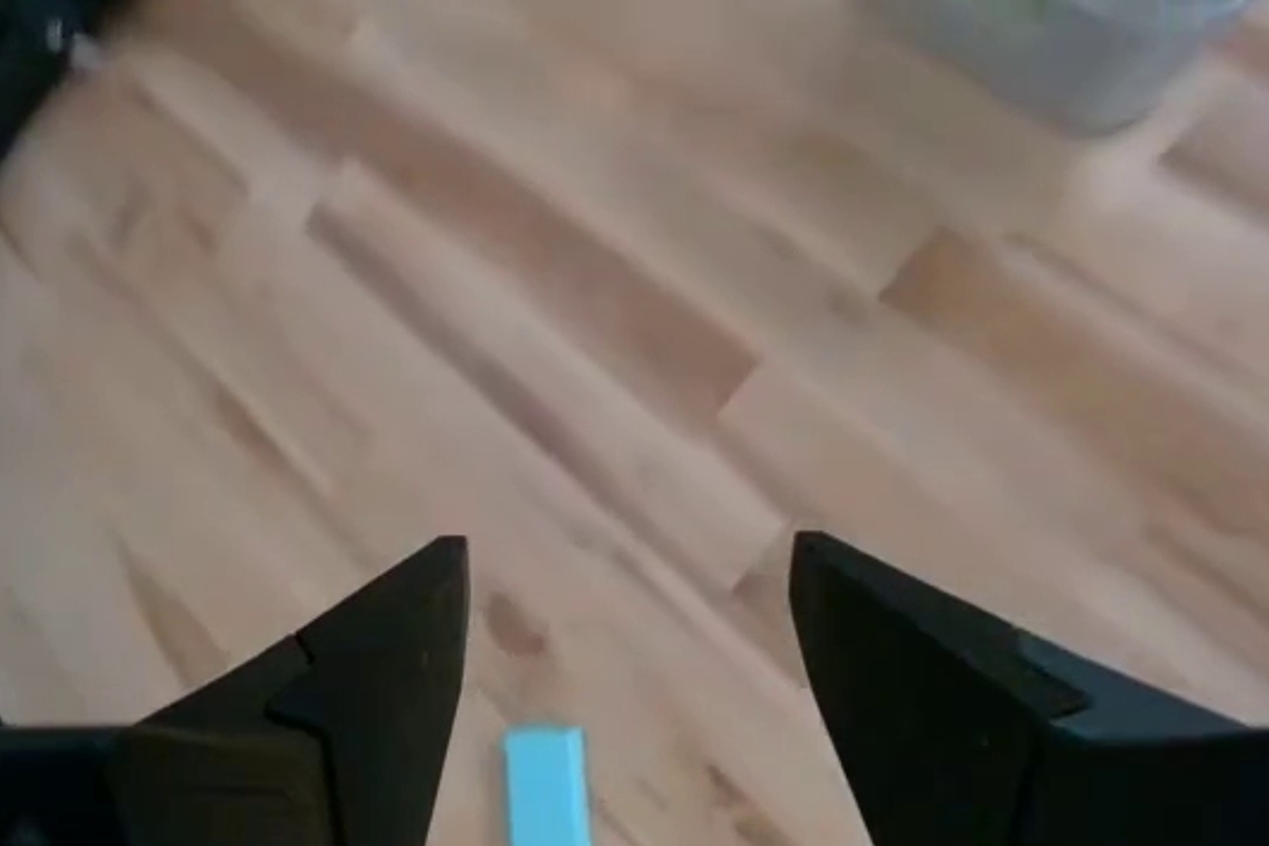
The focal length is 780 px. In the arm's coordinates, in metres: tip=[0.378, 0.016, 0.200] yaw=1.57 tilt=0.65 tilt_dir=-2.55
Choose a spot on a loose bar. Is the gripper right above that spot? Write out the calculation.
Loose bar: at (548, 797)
Where the gripper would land: (802, 562)
Error right in the image ≈ -0.099 m
Error up in the image ≈ -0.093 m
Image right, in the arm's axes = (cos(yaw), sin(yaw)) = (cos(1.57), sin(1.57)) = (0.001, 1.000)
Image up, in the arm's axes = (-sin(yaw), cos(yaw)) = (-1.000, 0.001)
Move = error right × image right + error up × image up = -0.099 × (0.001, 1.000) + (-0.093) × (-1.000, 0.001) = (0.093, -0.099) m
Goal = tip + move = (0.378, 0.016) + (0.093, -0.099) = (0.471, -0.083) m
Distance to move = √(0.093² + (-0.099)²) = 0.136 m
Lined up (within 0.02 m)? 0.136 ≥ 0.02, so no
